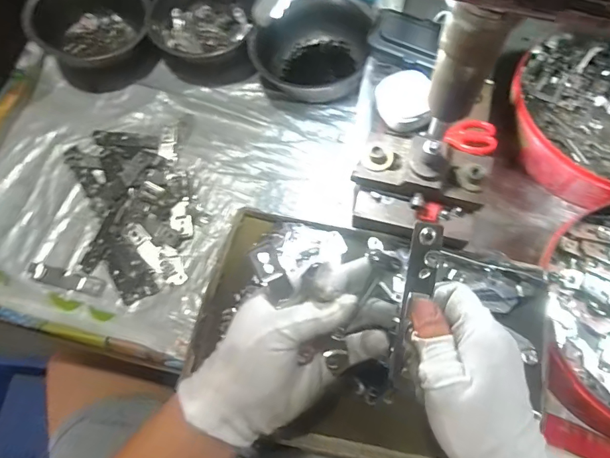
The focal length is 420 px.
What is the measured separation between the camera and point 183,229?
1.644 feet

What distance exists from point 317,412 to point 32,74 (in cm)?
57.7

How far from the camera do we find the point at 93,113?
0.574 metres

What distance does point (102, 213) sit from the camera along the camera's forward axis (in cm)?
51.6

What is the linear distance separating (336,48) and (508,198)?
0.311 metres

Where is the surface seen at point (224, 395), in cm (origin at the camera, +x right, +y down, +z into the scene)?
(-4.8, 10.1, 25.8)

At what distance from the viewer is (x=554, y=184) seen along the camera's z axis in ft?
1.523

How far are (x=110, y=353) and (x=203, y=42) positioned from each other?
1.334ft

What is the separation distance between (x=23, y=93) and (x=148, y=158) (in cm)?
20.7

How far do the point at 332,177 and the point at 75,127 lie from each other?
336 mm

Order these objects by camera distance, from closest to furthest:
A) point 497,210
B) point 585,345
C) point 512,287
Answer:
1. point 512,287
2. point 585,345
3. point 497,210

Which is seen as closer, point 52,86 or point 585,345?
point 585,345

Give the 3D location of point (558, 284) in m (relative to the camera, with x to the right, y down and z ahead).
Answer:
(0.273, 0.060, 0.422)

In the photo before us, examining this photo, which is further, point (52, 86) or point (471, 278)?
point (52, 86)

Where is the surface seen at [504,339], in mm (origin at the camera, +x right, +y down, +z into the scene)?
(122, 68, 243)

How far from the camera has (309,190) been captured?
511 mm

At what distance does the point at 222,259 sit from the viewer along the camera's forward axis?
415 millimetres

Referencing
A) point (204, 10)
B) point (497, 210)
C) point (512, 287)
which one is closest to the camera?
point (512, 287)

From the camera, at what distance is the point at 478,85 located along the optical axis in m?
0.246

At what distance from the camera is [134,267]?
0.486 meters

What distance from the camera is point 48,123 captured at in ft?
1.909

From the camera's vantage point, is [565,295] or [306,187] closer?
[565,295]

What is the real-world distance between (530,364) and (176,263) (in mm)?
380
